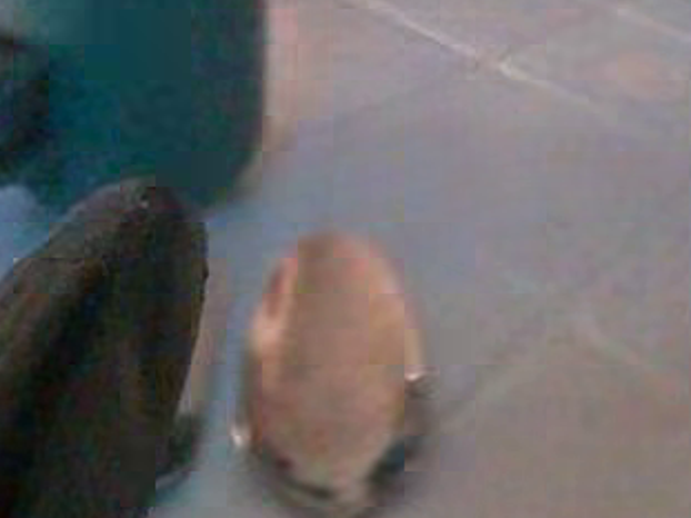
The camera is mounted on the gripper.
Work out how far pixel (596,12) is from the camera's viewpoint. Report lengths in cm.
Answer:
About 38.1 cm.
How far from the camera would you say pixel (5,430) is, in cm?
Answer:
About 6.5 cm.
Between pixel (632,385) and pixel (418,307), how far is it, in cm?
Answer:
About 4.9 cm.
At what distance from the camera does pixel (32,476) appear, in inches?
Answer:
About 2.6 in.
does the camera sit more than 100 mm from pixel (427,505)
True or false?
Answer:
True.
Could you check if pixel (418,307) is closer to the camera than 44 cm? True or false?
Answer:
True.
